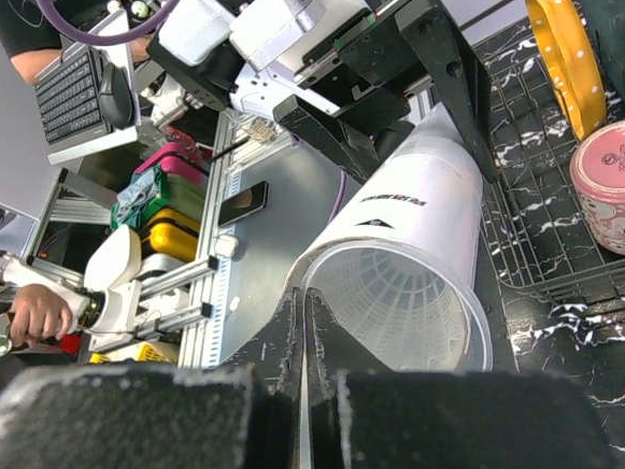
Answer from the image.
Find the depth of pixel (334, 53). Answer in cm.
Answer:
25.3 cm.
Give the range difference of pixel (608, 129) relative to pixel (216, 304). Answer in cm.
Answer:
I'd say -46.4 cm.
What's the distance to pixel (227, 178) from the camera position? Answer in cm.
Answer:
Around 103.6 cm.
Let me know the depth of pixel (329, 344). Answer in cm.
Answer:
About 9.0 cm.
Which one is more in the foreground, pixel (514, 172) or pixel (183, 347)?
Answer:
I'd say pixel (514, 172).
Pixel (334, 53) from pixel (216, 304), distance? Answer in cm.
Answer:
Roughly 67.7 cm in a straight line.
